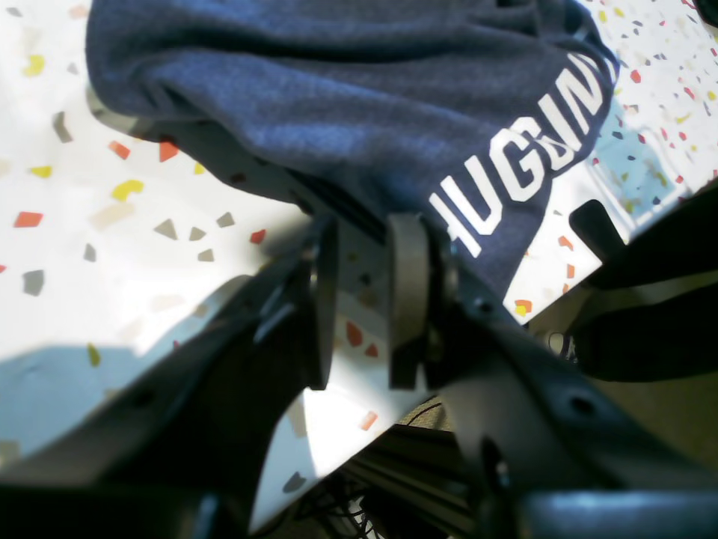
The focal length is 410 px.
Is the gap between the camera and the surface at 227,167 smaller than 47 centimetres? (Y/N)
Y

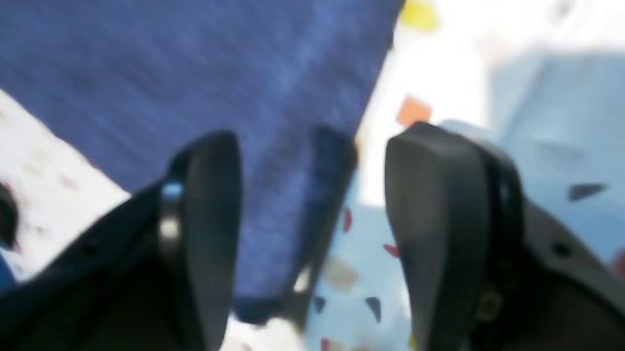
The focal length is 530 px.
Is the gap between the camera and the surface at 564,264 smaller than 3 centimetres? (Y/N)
N

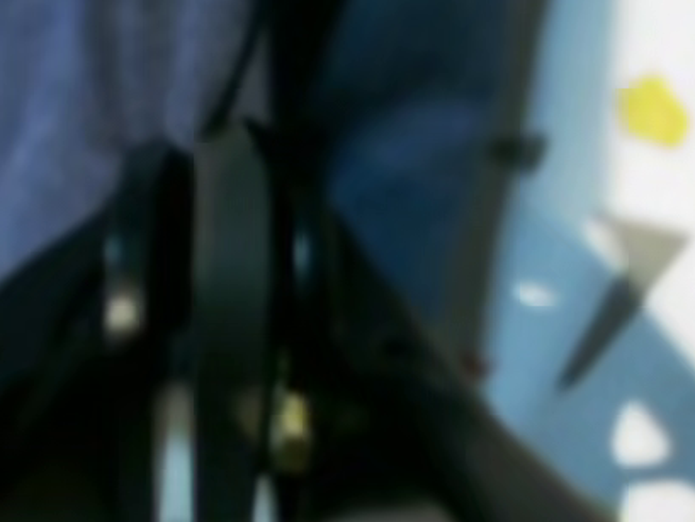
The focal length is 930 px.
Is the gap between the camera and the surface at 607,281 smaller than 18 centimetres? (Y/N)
Y

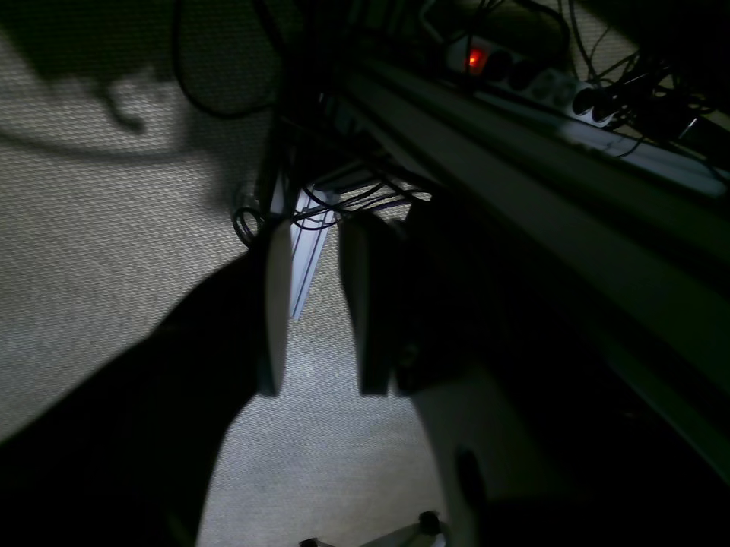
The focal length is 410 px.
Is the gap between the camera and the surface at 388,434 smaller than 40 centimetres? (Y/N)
N

